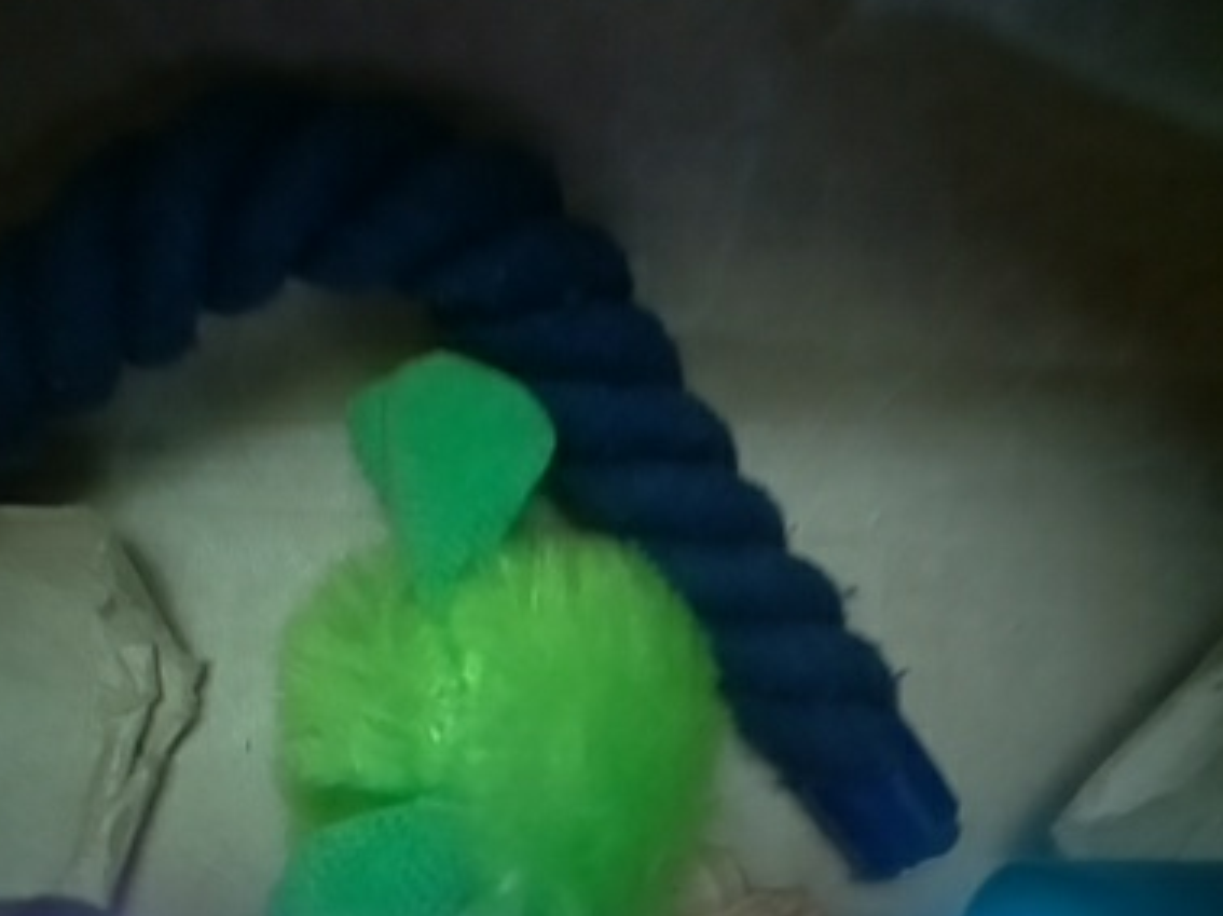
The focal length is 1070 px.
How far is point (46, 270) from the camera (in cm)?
9.5
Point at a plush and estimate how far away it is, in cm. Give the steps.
Position in the image: (499, 700)
Edges: (283, 752), (688, 854)
Span in the image = sqrt((688 - 283)^2 + (854 - 752)^2) = 418 px
Physical span ≈ 3.6 cm
Distance from the camera = focal length * physical span / span in the image = 1070 * 3.6 / 418 = 9.2 cm
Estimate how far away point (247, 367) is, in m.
0.12
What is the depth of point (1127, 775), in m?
0.11
